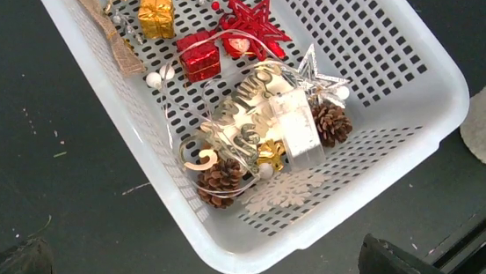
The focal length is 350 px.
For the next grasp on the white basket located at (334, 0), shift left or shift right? Looks like right.
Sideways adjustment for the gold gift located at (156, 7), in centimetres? From here, 5 cm to the left.
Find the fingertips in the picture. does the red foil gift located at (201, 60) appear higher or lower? In the picture, the red foil gift located at (201, 60) appears higher than the fingertips.
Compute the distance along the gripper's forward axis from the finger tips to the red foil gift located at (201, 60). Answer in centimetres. 26 cm more.
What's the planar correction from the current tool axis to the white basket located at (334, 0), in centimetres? Move the gripper 12 cm to the right and 5 cm up.
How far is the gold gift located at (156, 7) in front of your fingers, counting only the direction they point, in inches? About 12 in.
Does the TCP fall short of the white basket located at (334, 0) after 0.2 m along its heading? yes
